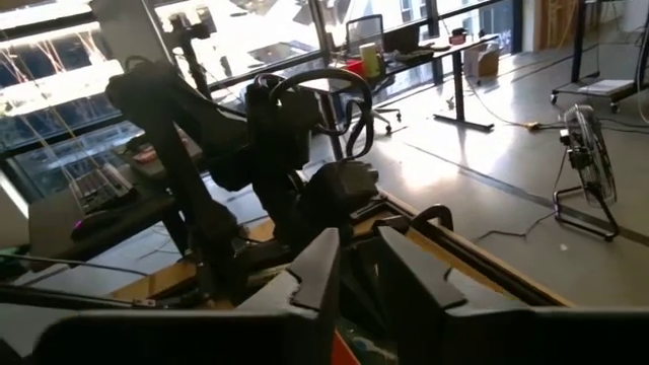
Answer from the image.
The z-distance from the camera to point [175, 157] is 1.7 feet.
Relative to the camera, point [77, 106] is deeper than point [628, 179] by 3.3 feet.
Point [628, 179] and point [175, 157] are 8.0 feet apart.
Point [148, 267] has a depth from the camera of 7.0 feet.
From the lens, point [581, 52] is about 10.6 feet away.
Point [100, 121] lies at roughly 9.9 feet from the camera.
